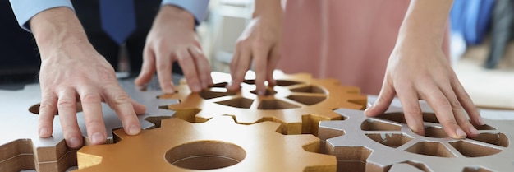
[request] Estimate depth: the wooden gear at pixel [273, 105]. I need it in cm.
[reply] 114.1
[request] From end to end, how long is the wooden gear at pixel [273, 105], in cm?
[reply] 33.0
